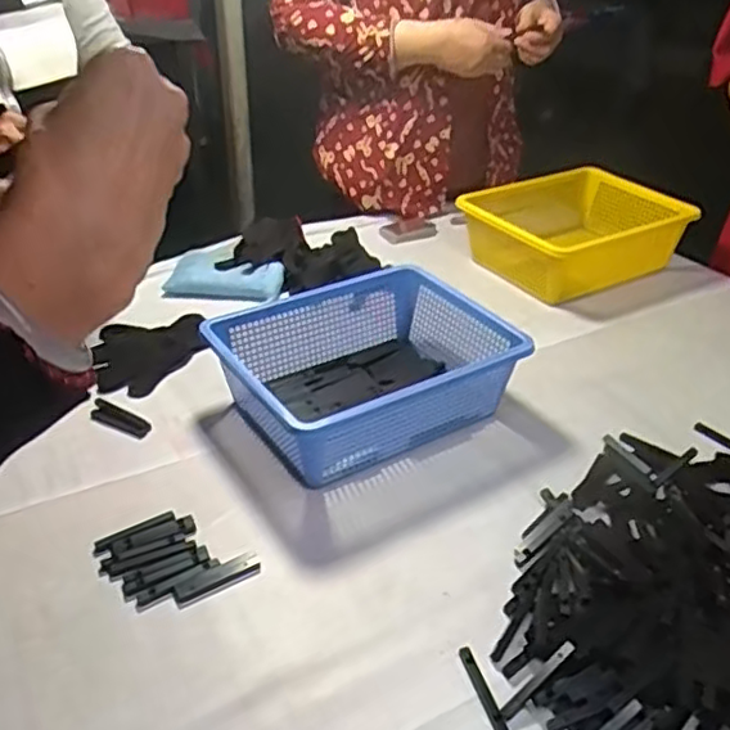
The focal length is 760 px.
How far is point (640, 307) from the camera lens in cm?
119.0

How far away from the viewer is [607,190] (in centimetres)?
144.3

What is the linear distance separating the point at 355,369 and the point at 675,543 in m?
0.433

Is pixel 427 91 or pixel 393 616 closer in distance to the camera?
pixel 393 616

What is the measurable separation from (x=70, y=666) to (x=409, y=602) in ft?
0.924

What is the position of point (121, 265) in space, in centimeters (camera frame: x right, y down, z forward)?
(-8.6, -3.5, 26.9)

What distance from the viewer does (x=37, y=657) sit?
0.606m

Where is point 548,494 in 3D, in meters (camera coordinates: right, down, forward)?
(0.187, 0.132, 0.778)

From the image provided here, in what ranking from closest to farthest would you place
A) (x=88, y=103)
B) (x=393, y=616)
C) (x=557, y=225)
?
(x=88, y=103), (x=393, y=616), (x=557, y=225)

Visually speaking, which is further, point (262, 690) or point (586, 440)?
point (586, 440)

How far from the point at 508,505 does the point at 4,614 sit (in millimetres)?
472

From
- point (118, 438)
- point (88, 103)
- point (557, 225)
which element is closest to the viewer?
point (88, 103)

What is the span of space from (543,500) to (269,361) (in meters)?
0.380

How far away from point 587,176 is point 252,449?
903 mm

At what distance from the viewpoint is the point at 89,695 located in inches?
22.89

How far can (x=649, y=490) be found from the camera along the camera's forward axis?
790mm

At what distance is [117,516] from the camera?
0.747 meters

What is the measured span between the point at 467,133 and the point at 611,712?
1.123m

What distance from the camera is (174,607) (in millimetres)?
659

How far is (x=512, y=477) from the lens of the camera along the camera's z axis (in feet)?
2.664

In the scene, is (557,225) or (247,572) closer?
(247,572)

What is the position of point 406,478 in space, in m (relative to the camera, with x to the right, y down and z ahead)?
(0.045, 0.122, 0.818)

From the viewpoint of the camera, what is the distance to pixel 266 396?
0.763m
